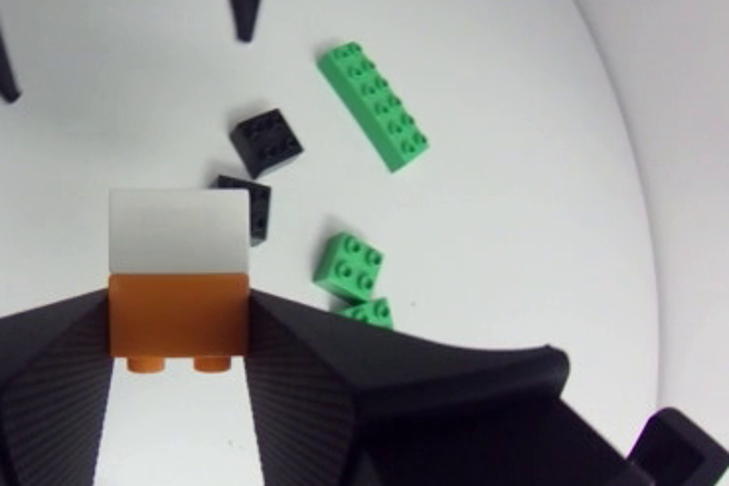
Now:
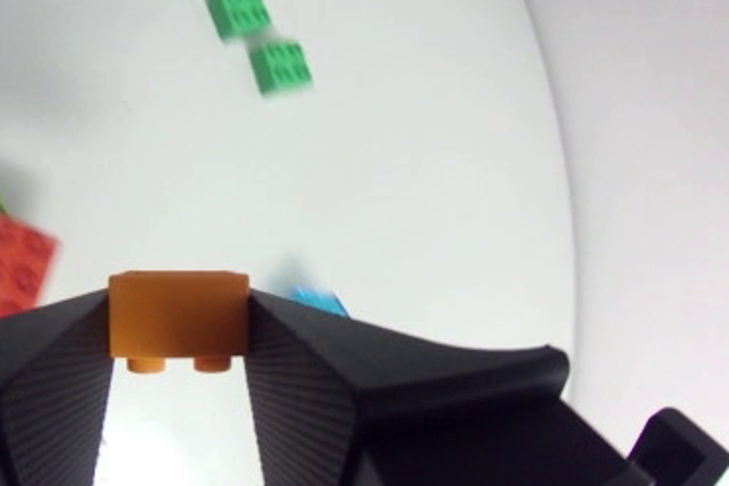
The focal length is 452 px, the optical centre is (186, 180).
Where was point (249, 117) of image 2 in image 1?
hidden
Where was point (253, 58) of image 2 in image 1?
hidden
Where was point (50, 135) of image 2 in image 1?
[150, 473]
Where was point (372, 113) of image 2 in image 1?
hidden
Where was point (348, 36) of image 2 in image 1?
[474, 320]
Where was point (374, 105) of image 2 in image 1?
hidden
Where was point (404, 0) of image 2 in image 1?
[533, 249]
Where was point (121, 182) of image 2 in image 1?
out of view
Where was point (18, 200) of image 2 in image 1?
out of view
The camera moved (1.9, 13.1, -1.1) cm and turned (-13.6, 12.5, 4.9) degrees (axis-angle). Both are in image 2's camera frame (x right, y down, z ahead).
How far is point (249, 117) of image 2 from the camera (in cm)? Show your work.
Match in image 1: hidden, so can't triangulate
Depth by eye ≈ 28.4 cm
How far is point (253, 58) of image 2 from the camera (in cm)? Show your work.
Match in image 1: hidden, so can't triangulate
Depth by eye ≈ 28.5 cm
